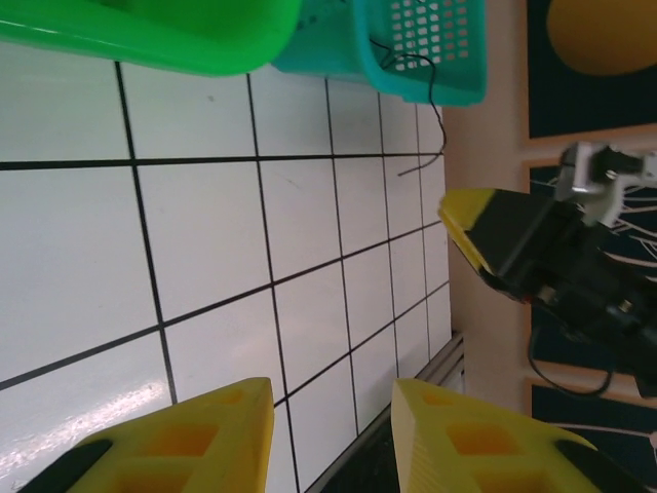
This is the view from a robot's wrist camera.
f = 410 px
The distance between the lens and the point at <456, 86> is 42.3 centimetres.
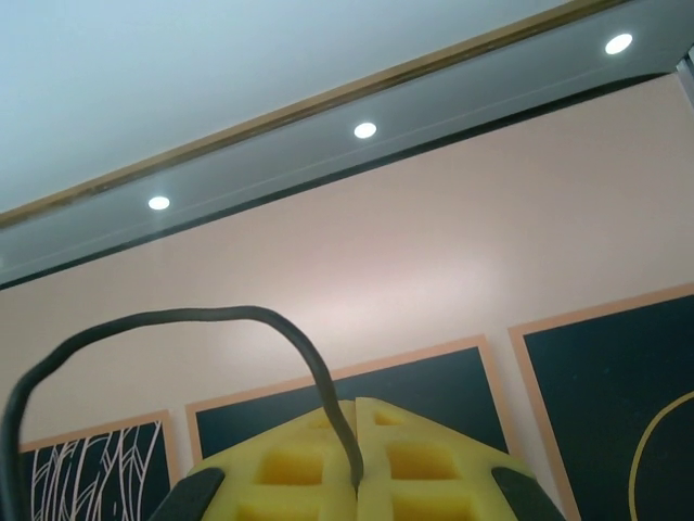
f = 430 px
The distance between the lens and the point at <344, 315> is 44.9 centimetres.
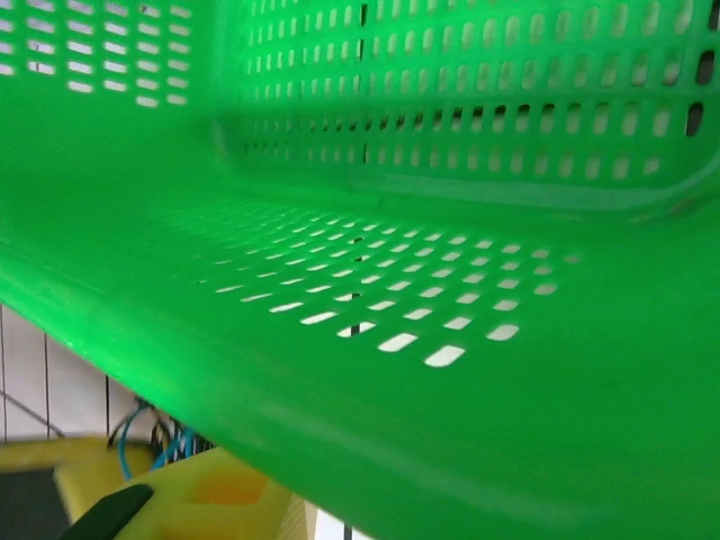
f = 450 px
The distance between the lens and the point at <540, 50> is 12.5 centimetres.
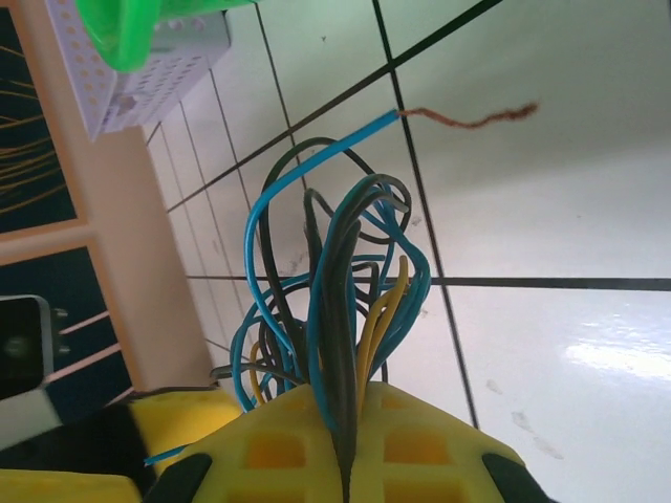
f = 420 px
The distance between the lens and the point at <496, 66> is 14.4 centimetres.
